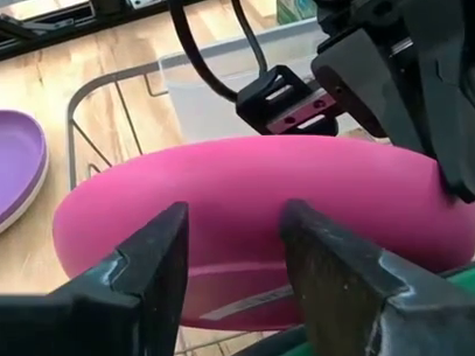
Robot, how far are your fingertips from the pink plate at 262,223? 0.007 meters
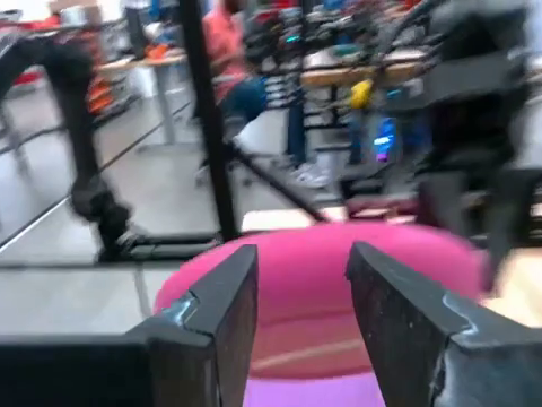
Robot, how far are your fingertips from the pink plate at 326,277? 0.037 meters
